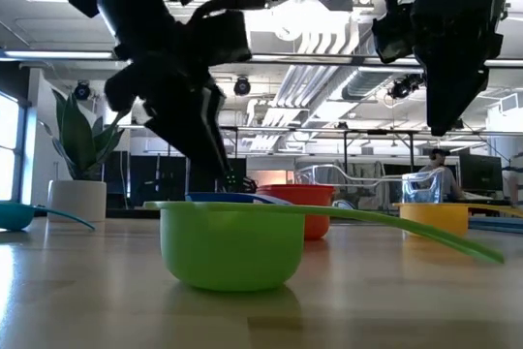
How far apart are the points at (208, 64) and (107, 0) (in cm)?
10.2
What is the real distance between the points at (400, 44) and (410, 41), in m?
0.010
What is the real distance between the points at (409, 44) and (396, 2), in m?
0.051
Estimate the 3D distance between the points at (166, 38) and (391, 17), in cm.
23.7
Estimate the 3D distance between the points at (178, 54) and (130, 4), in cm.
6.2
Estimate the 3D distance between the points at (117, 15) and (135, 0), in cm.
2.0
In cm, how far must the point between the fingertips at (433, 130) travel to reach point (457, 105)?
4.1
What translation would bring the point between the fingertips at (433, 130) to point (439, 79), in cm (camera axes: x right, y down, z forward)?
-0.9, -4.7, -2.2
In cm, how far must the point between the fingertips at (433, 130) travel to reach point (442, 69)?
6.1
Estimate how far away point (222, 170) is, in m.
0.315
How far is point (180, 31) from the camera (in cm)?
27.0
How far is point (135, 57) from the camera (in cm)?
20.9
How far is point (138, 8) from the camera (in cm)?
27.1
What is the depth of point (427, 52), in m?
0.304
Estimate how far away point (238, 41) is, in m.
0.260
